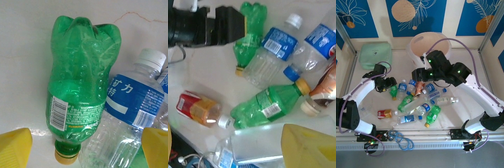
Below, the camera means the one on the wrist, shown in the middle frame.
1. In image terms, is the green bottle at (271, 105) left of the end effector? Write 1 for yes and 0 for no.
0
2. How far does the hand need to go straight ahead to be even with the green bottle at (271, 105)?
22 centimeters
